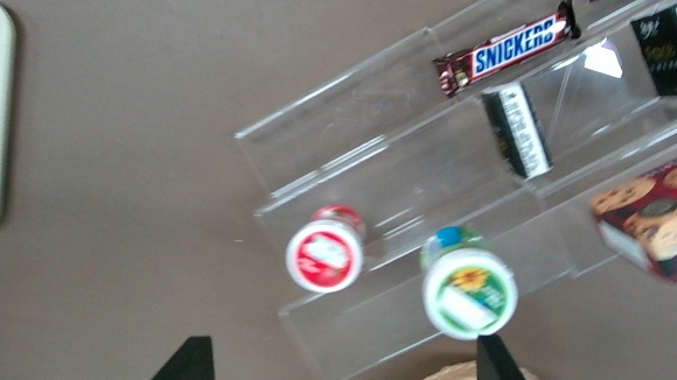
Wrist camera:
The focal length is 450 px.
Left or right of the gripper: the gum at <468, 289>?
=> right
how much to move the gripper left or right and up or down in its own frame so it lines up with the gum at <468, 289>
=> 6.6 cm to the right; 2.7 cm down
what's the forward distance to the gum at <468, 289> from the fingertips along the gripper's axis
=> 11.9 cm
